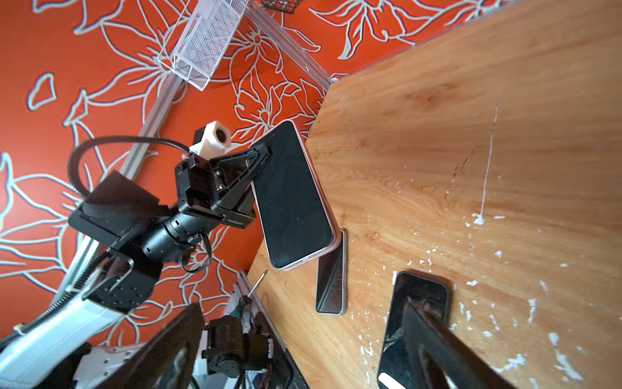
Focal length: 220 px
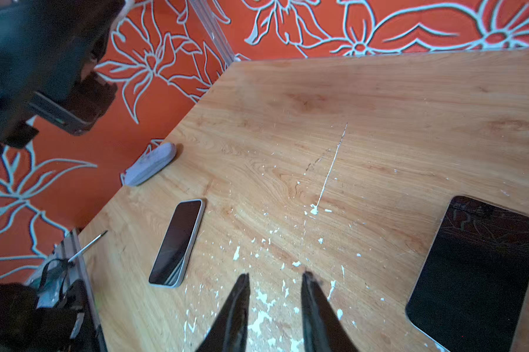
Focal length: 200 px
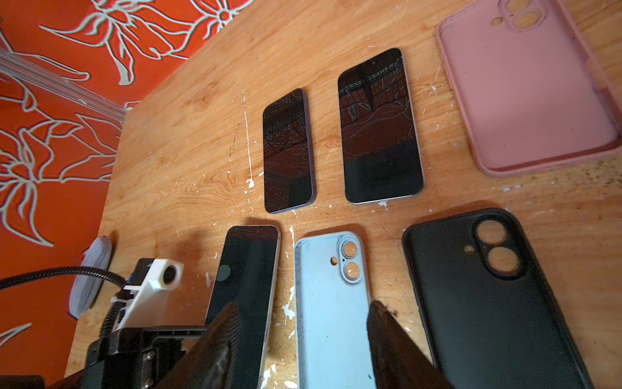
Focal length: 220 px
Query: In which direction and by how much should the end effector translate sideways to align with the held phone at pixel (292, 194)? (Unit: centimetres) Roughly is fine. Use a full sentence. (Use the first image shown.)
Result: To be in line with the held phone at pixel (292, 194), the fingertips should slide 1 centimeter left.
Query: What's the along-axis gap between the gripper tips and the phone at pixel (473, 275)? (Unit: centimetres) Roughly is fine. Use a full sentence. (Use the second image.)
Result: Depth-wise, along the approach, the phone at pixel (473, 275) lies in front of the fingers by 7 centimeters.
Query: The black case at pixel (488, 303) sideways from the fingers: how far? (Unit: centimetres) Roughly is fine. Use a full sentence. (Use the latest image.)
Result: The sideways correction needed to align the end effector with the black case at pixel (488, 303) is 12 centimeters right.
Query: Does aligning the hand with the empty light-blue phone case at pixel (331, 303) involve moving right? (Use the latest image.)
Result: Yes
